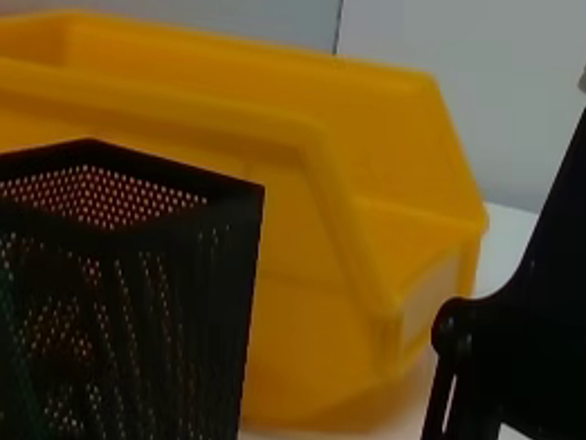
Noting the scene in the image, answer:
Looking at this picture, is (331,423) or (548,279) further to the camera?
(331,423)

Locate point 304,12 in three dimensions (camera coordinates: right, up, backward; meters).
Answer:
(0.007, 0.133, -0.874)

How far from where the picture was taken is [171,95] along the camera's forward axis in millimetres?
488

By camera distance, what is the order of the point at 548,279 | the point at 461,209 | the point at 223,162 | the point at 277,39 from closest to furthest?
1. the point at 548,279
2. the point at 223,162
3. the point at 461,209
4. the point at 277,39

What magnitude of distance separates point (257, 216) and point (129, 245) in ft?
0.192

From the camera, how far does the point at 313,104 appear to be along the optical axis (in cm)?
60.5

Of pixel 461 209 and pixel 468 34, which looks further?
pixel 468 34

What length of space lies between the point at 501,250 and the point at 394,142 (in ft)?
0.665

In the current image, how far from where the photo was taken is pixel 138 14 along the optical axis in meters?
0.711

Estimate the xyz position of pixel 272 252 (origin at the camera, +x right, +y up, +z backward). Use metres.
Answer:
(-0.007, -0.012, -0.493)

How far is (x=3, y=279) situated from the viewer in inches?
15.15

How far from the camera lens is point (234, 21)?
0.799m

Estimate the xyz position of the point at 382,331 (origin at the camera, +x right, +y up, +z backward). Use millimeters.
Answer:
(32, -39, -486)

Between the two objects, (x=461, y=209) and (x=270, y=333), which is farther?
(x=461, y=209)

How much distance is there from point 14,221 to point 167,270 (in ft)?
0.140

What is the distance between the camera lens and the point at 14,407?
0.392m

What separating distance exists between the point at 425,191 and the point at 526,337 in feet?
0.737

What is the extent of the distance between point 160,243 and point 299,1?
1.664ft

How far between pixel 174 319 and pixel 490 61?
535 millimetres

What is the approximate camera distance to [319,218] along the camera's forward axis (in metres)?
0.481

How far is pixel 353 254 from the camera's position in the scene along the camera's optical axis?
0.480m

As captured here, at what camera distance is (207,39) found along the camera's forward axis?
2.037 feet

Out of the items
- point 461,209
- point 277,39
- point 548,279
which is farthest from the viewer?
point 277,39
